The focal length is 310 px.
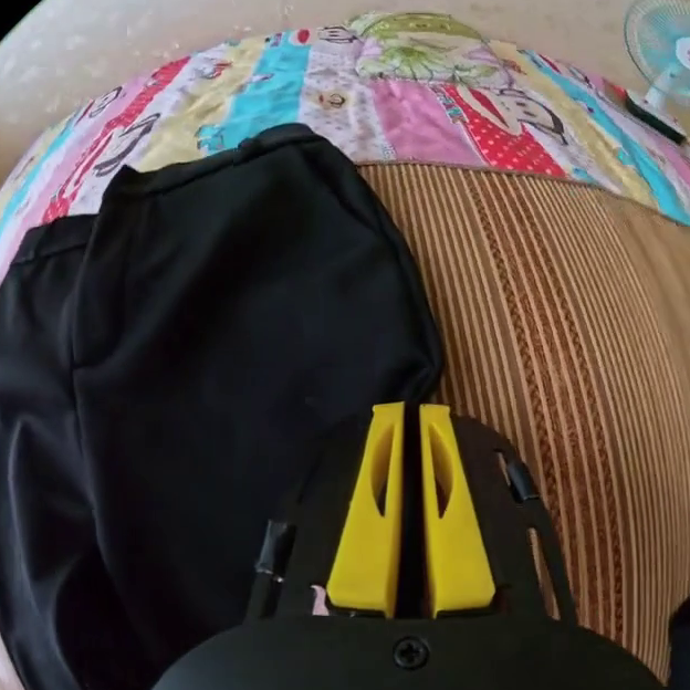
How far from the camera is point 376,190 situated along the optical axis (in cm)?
26.2

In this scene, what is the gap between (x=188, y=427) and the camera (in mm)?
169

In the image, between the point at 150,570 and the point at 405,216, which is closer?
the point at 150,570

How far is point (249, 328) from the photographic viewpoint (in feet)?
0.63

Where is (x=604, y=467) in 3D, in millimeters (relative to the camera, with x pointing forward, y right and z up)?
(143, 168, -73)

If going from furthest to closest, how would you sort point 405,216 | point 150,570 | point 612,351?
1. point 405,216
2. point 612,351
3. point 150,570

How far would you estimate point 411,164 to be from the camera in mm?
280

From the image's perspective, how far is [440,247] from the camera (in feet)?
0.74

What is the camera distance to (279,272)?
8.24 inches

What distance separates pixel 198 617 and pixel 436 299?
9.75 inches

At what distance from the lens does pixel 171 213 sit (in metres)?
0.26

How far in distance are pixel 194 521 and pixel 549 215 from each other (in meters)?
0.37

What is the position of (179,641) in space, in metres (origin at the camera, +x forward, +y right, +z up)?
(0.114, -0.110, -0.159)

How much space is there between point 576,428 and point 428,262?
157 millimetres

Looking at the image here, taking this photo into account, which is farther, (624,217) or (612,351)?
(624,217)

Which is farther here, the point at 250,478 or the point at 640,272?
the point at 640,272

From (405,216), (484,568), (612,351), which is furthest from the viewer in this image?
(405,216)

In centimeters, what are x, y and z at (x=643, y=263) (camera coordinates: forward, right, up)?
(21.4, 28.6, 10.3)

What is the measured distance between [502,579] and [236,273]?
218 millimetres

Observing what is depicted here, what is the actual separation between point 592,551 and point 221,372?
0.846 ft

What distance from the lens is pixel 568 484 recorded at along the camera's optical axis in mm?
142

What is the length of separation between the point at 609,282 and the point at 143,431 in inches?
14.57

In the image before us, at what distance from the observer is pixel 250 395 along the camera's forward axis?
0.17 meters
